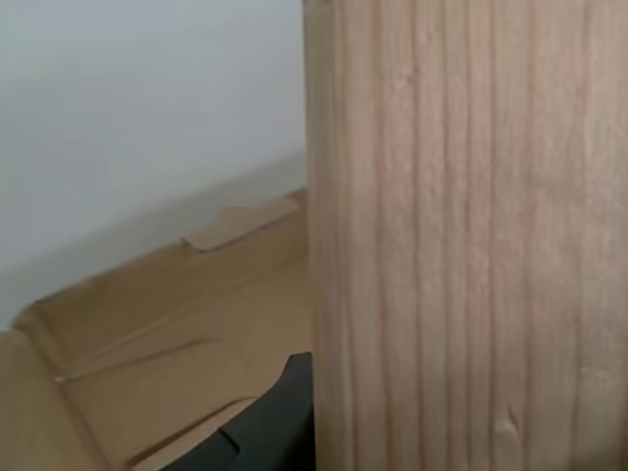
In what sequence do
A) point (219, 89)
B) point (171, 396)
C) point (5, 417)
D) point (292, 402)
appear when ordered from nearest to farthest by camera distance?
point (292, 402) → point (5, 417) → point (171, 396) → point (219, 89)

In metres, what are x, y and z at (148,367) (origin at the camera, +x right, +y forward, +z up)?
(-0.095, 0.351, -0.077)

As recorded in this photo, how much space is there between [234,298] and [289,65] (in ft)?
0.776

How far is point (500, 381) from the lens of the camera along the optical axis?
5.8cm

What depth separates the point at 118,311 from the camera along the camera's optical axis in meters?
0.336

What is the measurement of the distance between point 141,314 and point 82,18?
268 millimetres

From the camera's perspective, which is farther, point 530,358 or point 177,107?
point 177,107

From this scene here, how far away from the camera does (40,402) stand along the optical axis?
25.6 cm

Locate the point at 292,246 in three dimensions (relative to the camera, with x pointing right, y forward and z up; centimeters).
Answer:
(-1.3, 38.1, -0.7)

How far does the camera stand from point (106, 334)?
35.0cm

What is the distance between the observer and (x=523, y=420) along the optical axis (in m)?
0.058

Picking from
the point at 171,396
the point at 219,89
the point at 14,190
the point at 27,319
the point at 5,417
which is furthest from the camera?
the point at 219,89

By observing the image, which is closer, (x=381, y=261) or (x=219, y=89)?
(x=381, y=261)

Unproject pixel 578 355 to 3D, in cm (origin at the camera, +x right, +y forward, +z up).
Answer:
(2.7, 5.7, -1.2)

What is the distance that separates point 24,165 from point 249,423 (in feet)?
1.335

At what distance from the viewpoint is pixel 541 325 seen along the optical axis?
5.8 centimetres

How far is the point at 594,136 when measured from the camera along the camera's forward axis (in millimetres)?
57

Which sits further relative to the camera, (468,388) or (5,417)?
(5,417)

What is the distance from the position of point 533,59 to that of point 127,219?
400 millimetres

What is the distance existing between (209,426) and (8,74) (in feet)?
0.967

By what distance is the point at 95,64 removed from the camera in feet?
1.574

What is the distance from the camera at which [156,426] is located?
34.8 centimetres
